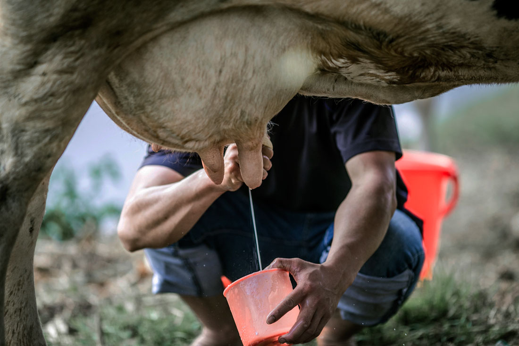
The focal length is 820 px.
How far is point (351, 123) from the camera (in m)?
1.435
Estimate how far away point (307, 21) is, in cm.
100.6
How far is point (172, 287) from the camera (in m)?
1.530
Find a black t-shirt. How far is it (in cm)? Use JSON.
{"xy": [313, 151], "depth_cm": 151.0}
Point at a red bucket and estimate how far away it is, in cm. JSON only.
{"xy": [429, 196], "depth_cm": 206.1}
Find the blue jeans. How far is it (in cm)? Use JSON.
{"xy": [286, 241], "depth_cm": 152.2}
